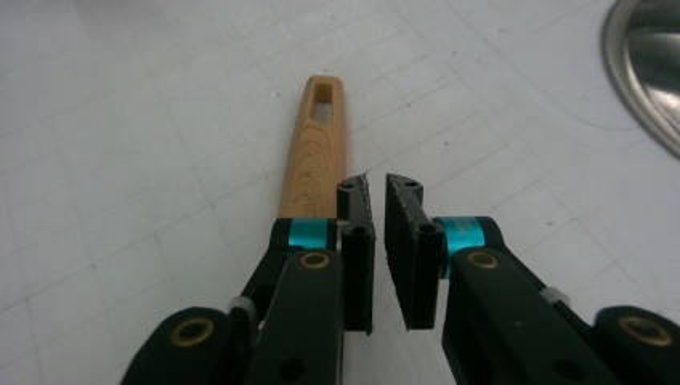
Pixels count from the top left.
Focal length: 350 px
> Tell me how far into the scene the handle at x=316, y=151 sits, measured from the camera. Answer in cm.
roughly 13 cm
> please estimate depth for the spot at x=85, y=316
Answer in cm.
roughly 12 cm
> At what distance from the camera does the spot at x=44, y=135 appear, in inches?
roughly 6 in
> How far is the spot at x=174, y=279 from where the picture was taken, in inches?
roughly 5 in
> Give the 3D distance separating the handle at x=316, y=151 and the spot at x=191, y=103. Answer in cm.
roughly 7 cm
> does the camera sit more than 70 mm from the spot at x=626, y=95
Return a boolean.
true
